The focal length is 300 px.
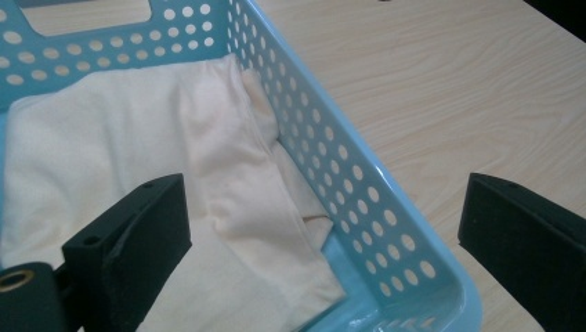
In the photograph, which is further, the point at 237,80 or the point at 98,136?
the point at 237,80

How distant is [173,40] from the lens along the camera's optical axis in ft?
0.856

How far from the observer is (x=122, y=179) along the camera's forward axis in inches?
7.02

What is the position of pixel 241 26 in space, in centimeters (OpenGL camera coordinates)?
(-4.2, 11.2, -24.1)

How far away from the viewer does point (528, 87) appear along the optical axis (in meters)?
0.362

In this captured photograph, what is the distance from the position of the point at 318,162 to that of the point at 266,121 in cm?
5.7

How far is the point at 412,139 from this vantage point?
0.286 metres

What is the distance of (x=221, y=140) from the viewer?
0.207 metres

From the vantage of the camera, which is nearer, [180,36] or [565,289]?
[565,289]

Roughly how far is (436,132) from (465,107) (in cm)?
6.0

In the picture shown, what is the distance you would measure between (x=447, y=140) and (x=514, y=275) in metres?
0.244

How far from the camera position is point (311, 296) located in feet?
0.592

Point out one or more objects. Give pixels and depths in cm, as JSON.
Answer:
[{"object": "cloth", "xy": [131, 139], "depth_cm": 18.7}, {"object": "basket wall", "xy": [346, 180], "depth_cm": 18.2}]

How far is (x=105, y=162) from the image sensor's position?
0.614 ft

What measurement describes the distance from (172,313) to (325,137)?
127mm

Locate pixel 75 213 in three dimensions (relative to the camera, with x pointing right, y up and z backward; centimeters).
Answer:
(-13.3, -2.9, -18.1)

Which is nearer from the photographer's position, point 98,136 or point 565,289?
point 565,289

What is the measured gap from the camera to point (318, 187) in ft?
0.709
